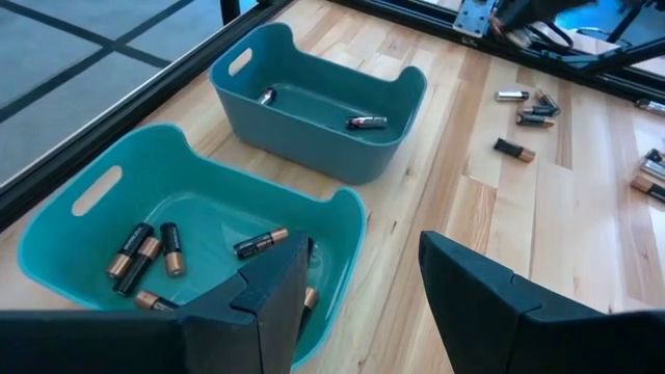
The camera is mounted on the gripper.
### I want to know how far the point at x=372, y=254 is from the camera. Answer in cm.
approximately 31.9 cm

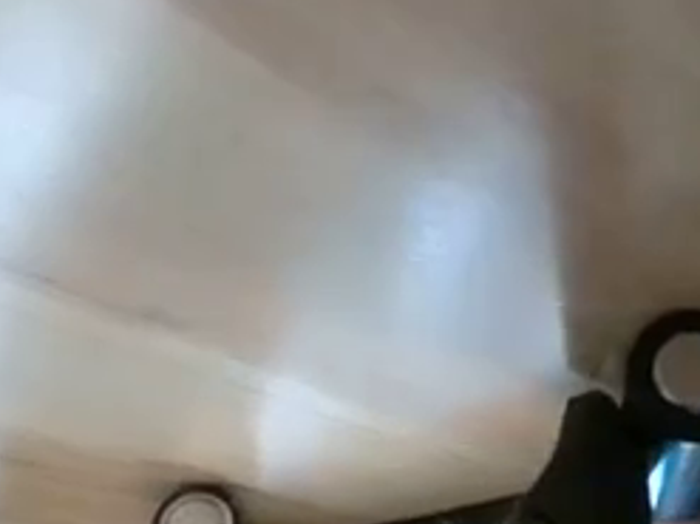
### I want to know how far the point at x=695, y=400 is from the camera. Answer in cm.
approximately 8.2 cm

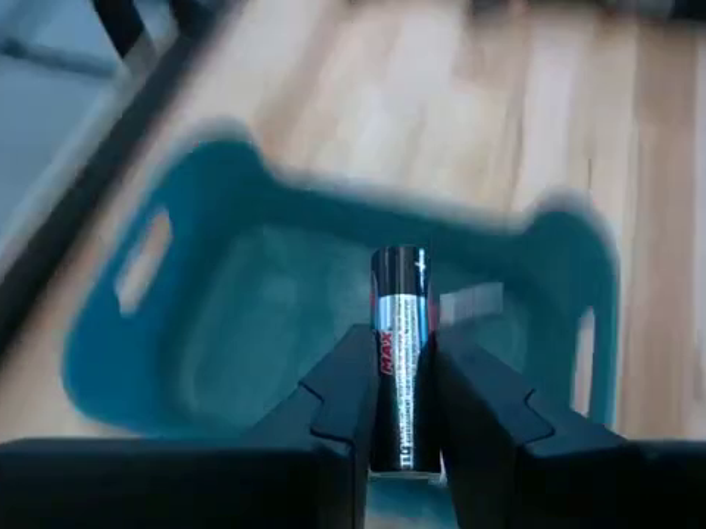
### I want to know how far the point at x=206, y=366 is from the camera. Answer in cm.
approximately 25.4 cm

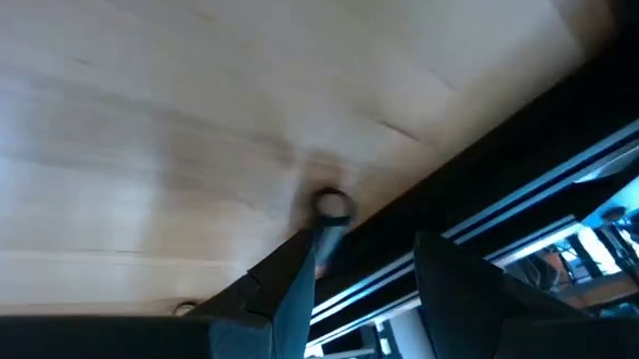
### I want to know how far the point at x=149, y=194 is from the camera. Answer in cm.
approximately 9.6 cm

